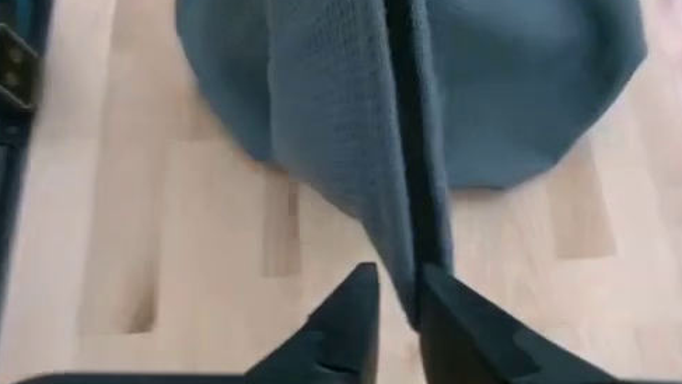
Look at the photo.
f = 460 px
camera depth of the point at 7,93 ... 29.2 centimeters
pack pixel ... pack not found
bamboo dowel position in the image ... not in this picture
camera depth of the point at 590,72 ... 31.7 centimeters
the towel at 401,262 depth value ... 10.6 centimeters
